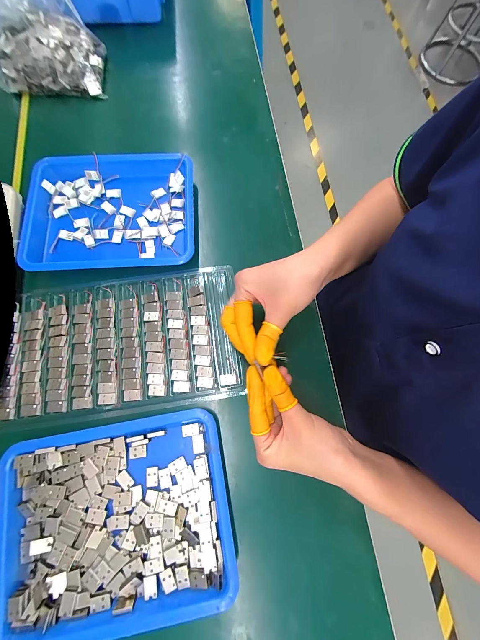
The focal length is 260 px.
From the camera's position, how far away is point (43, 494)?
261 millimetres

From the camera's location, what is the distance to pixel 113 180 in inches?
15.09

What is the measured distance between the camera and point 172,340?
1.033 feet

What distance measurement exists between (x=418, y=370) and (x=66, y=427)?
35.5cm

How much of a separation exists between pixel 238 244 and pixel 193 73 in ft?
1.13

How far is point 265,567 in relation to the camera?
26.4 cm

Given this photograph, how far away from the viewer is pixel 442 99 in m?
1.46

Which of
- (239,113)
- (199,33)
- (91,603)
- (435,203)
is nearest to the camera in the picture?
(435,203)

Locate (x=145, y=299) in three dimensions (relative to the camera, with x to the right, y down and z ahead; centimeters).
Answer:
(-12.0, -2.6, 33.1)

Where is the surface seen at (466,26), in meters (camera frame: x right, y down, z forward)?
(1.190, -1.541, 1.369)

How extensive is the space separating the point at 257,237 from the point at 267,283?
0.16m

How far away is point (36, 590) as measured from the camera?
0.787 ft

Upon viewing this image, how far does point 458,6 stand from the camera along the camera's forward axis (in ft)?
4.63

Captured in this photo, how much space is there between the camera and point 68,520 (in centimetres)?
25.8

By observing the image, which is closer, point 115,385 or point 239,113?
point 115,385

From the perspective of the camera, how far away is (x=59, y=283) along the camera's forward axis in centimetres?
33.9

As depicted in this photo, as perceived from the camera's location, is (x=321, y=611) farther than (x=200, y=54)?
No

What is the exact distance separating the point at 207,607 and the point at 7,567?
0.19 meters

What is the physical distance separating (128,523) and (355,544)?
230mm

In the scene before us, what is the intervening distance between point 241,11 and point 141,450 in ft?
2.65

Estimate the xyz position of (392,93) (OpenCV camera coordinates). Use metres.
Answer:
(0.878, -1.306, 1.506)

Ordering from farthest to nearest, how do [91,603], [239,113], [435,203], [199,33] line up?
[199,33]
[239,113]
[91,603]
[435,203]
